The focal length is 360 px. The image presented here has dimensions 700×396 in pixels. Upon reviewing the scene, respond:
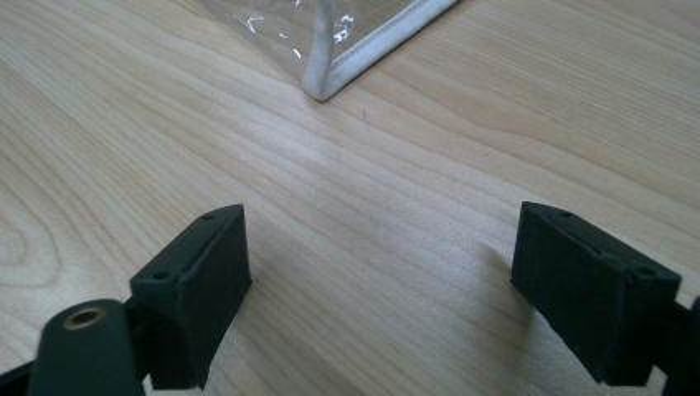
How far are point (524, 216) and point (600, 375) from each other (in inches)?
1.38

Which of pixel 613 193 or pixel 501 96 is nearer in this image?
pixel 613 193

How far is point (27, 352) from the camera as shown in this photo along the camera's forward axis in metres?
0.091

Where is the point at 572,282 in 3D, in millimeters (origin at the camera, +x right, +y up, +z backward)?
(45, -17, -71)

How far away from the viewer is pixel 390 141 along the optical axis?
0.412 ft

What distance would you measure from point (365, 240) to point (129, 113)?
9.9 cm

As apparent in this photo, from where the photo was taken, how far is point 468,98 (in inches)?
5.37

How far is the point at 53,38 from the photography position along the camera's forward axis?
15.1 centimetres

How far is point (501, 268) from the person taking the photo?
4.08 inches

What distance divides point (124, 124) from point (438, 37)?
0.129 meters

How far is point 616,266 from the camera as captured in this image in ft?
0.201

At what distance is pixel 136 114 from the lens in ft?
0.429

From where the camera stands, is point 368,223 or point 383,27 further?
point 383,27

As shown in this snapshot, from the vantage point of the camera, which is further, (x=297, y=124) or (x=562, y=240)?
(x=297, y=124)

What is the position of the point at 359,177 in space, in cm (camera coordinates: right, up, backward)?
(0.4, 0.7, -11.8)

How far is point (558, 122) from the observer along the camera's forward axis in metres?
0.131

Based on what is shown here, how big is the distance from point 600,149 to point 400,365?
0.335ft
